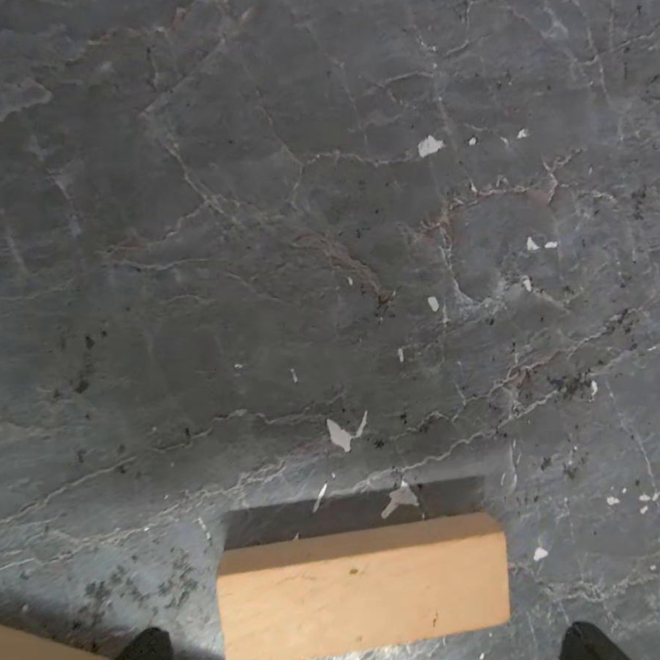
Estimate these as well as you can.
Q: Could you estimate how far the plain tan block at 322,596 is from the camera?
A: roughly 127 mm
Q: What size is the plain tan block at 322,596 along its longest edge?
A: roughly 75 mm
